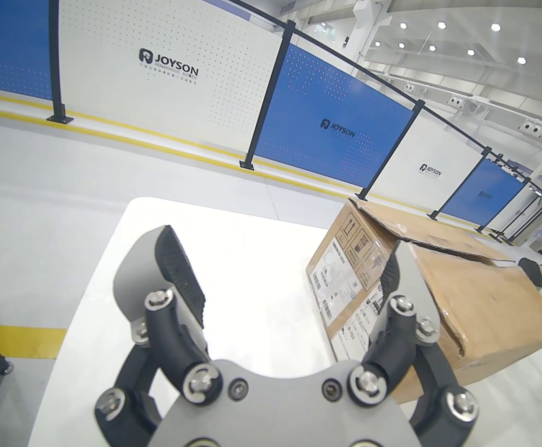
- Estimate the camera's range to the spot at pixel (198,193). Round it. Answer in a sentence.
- The distance from the camera to the spot at pixel (198,193) is 1.6 meters.
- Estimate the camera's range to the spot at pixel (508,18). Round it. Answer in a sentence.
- The distance from the camera to the spot at pixel (508,18) is 4.5 meters.
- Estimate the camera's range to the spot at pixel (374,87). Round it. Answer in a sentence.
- The distance from the camera to the spot at pixel (374,87) is 2.0 meters.
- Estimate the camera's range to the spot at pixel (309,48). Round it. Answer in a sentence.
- The distance from the camera to the spot at pixel (309,48) is 1.8 meters.
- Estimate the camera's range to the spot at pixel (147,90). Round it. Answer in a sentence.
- The distance from the camera to the spot at pixel (147,90) is 1.8 meters.
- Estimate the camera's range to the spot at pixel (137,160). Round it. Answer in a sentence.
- The distance from the camera to the spot at pixel (137,160) is 1.7 meters.
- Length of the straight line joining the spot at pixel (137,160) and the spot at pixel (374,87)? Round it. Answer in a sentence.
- The distance separating the spot at pixel (137,160) and the spot at pixel (374,87) is roughly 2.1 meters.
